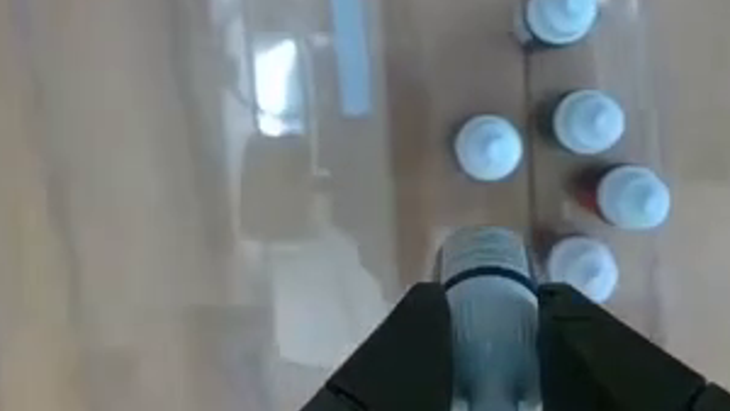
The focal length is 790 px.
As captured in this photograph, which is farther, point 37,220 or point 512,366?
point 37,220

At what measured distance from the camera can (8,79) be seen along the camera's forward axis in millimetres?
251

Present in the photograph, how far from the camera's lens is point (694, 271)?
0.255 m

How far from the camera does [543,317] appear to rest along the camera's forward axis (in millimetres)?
98

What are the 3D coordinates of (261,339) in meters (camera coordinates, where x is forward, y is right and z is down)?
(0.260, -0.033, 0.043)

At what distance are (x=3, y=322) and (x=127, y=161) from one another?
2.57 inches

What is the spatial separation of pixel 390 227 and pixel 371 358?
6.78 inches

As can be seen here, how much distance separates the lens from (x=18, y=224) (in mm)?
257

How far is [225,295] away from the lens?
0.259 meters

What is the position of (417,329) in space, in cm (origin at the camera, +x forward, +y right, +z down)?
(9.0, 0.6, 1.4)

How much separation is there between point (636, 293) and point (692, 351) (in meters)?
0.029

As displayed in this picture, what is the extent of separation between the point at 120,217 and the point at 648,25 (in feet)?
0.583

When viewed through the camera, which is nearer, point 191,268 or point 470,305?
point 470,305

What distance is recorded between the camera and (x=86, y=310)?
0.260m

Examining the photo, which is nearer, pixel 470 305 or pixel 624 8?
pixel 470 305

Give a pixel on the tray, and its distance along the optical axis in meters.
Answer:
[266, 49], 0.248 meters

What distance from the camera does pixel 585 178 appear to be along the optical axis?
25.1 cm

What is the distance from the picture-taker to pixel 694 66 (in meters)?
0.246
